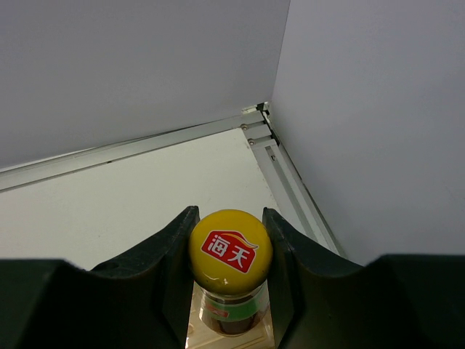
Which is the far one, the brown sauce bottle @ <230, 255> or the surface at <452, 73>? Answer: It's the surface at <452, 73>.
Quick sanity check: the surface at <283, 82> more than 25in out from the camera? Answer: no
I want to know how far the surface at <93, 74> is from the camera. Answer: Depth: 12.4in.
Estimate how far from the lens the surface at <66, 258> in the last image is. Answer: Around 12.5in.
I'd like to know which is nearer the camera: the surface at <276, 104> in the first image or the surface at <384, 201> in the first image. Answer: The surface at <384, 201> in the first image is closest.
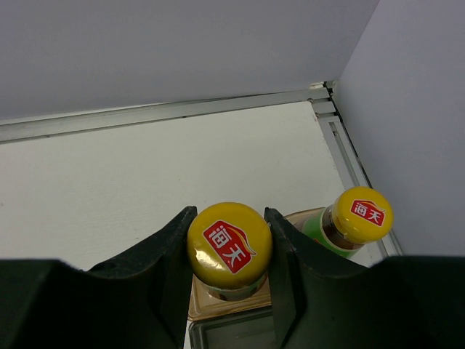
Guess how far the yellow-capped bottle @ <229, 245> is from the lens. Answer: About 3.9in.
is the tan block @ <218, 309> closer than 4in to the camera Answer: no
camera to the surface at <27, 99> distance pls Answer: It's roughly 15.4in from the lens.
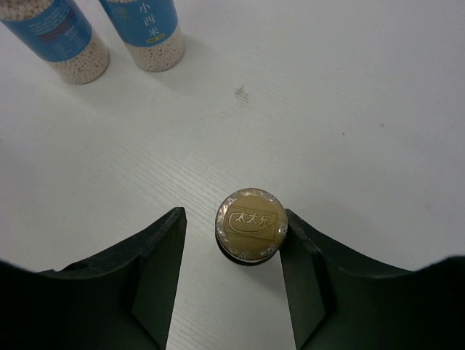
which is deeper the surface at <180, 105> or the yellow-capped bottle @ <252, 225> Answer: The farther one is the surface at <180, 105>.
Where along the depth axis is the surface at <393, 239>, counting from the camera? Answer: 9.8in from the camera.
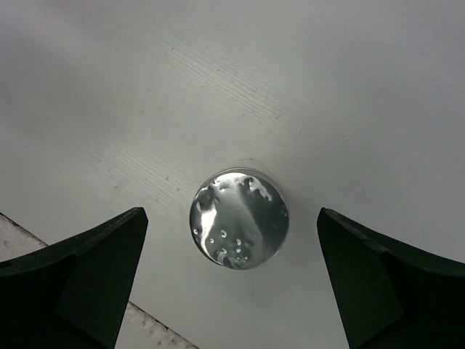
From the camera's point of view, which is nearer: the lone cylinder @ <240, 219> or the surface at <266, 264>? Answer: The lone cylinder @ <240, 219>, by the look of it.
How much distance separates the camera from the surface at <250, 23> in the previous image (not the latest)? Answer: The surface at <250, 23> in the previous image (not the latest) sits about 12.2in away.
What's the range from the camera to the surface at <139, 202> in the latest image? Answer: Estimated at 12.5in.
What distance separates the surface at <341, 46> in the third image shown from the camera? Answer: Around 11.8in.
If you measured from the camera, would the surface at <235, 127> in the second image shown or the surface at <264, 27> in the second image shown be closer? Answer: It looks like the surface at <264, 27> in the second image shown is nearer.
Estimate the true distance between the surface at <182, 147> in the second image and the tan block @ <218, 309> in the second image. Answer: It's about 8.8in.
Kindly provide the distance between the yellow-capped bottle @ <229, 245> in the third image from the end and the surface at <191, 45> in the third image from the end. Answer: About 12.9in, straight-line.
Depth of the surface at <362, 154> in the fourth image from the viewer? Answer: It's roughly 11.5in from the lens.
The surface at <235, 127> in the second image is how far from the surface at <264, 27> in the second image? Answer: Straight line: 5.3in.
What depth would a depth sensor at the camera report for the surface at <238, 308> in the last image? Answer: I'd say 12.6in.
